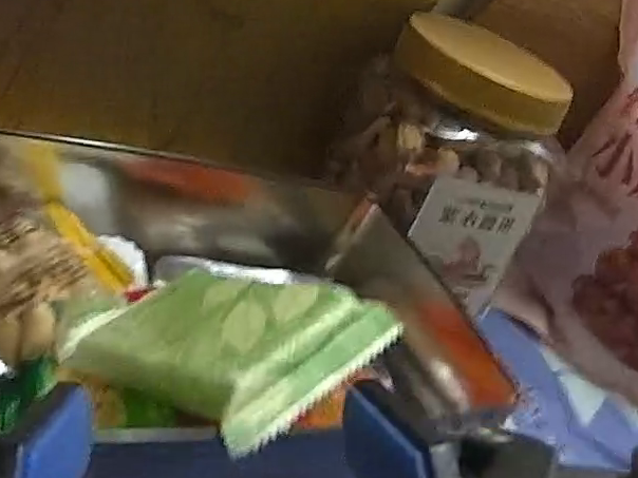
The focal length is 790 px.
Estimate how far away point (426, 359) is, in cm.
28.2
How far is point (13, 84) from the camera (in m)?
0.35
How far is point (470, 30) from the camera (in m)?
0.38
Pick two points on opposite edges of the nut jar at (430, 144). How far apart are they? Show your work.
Physical size: about 10.1 cm
Opposite edges: (352, 102), (541, 204)
Size in pixels = sqrt((541 - 352)^2 + (204 - 102)^2) = 215 px
